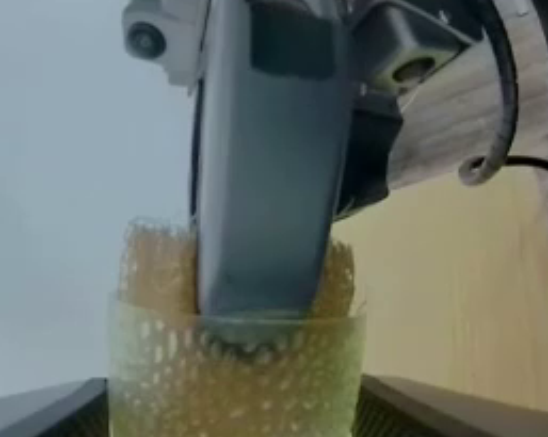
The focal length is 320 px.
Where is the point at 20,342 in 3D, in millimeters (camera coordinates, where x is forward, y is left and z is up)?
(378, 380, -191)

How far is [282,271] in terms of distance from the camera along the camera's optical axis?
6.6 centimetres

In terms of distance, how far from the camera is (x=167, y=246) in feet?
0.250

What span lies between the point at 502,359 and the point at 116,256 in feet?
1.883

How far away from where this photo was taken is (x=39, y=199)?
17.84 inches

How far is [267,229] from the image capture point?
0.210 ft

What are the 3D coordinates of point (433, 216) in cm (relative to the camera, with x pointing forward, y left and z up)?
(32.1, -16.6, 0.2)

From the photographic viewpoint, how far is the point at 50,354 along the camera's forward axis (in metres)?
0.409

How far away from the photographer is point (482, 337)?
23.1 centimetres

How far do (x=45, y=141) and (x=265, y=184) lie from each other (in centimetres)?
59.4

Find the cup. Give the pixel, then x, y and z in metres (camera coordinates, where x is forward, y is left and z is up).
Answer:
[231,380], at (0.063, 0.008, -0.035)

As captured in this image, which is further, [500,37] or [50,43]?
[50,43]

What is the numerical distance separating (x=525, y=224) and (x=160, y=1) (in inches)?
12.42

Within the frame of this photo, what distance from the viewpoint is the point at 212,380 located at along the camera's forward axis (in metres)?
0.063

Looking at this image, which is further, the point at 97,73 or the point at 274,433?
the point at 97,73

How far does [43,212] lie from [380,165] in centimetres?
53.3

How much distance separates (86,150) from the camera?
54.0 centimetres

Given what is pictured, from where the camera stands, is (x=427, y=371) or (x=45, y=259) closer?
(x=427, y=371)
